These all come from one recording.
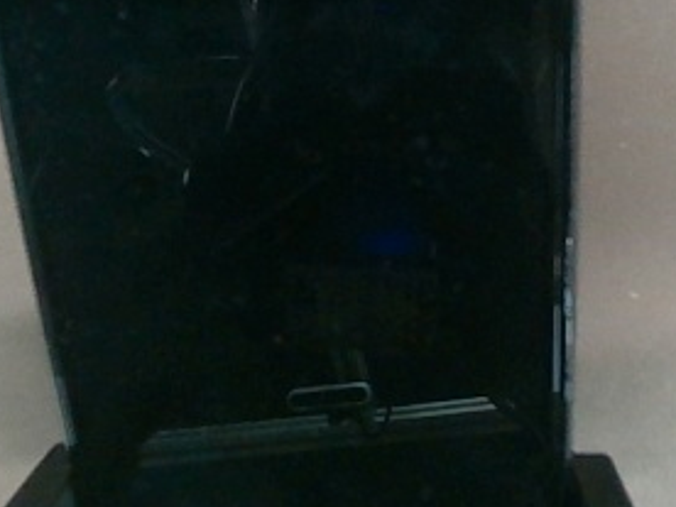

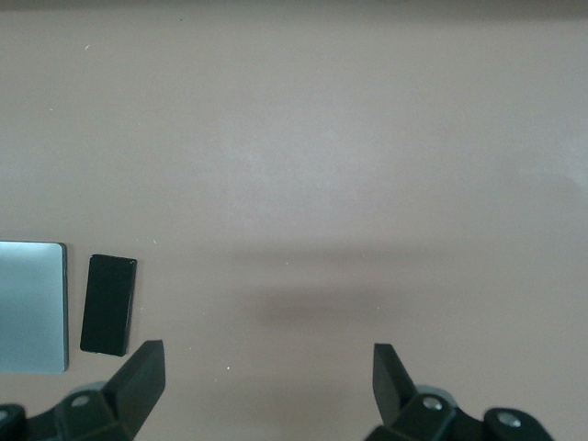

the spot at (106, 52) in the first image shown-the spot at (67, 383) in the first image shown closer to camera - the spot at (106, 52) in the first image shown
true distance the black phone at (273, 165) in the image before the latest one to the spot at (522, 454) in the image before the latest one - 0.05 m
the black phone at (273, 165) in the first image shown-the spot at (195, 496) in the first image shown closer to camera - the black phone at (273, 165) in the first image shown
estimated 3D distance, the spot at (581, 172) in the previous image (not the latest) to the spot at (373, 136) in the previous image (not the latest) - 0.06 m
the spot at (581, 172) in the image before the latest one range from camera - 0.16 m
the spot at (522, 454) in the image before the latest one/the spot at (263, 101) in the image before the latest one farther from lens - the spot at (522, 454) in the image before the latest one
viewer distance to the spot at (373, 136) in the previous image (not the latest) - 0.11 m
